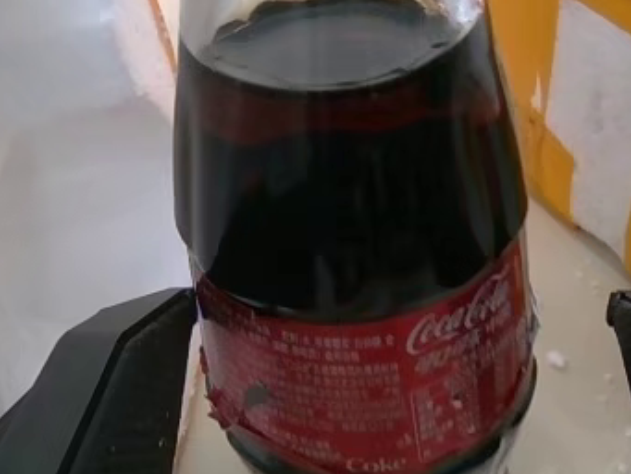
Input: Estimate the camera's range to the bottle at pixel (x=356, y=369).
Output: The bottle at pixel (x=356, y=369) sits about 9.4 cm away.
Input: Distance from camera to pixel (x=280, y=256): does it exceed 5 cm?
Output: Yes
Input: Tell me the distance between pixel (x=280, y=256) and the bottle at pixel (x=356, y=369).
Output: approx 1.8 cm
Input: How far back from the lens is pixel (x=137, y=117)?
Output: 19.7 cm from the camera.
